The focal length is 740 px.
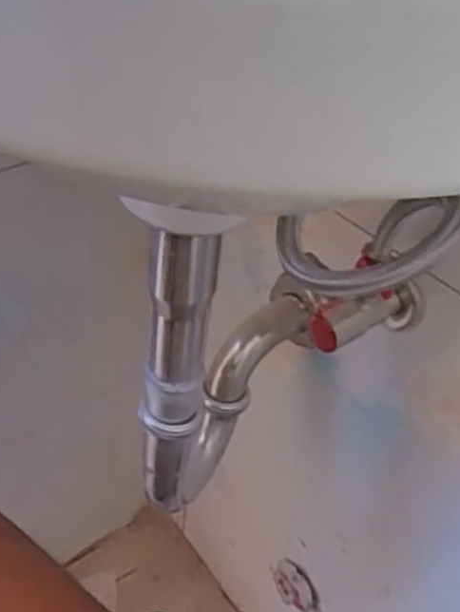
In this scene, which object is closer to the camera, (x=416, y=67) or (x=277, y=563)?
(x=416, y=67)

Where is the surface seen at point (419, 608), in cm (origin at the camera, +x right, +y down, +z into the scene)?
(15.8, 25.3, 65.5)

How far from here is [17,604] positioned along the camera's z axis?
12.85 inches

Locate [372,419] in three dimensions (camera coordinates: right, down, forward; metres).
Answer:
(0.112, 0.090, 0.608)

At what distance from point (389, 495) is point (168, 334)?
301mm

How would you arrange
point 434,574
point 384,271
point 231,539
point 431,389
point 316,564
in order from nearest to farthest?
point 384,271
point 431,389
point 434,574
point 316,564
point 231,539

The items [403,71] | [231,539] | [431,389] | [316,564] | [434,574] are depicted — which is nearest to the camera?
[403,71]

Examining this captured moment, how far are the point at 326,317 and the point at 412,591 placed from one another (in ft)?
0.98

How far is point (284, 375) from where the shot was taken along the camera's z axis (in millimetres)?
678

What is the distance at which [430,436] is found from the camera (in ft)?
1.83

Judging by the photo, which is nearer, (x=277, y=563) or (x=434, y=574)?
(x=434, y=574)

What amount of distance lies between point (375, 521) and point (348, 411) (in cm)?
10.8

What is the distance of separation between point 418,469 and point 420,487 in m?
0.02

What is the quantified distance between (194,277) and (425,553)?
0.36 metres

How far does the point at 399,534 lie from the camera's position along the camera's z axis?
0.65 m

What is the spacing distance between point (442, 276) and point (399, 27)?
366mm

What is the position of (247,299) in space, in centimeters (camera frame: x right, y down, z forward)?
(1.5, -0.6, 66.2)

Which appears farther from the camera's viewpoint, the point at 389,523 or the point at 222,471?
the point at 222,471

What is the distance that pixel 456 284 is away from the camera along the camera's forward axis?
18.70 inches

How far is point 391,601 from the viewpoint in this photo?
2.210 feet

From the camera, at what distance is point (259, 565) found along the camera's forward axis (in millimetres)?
835

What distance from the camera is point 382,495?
0.65 metres

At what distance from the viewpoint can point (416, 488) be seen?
606mm
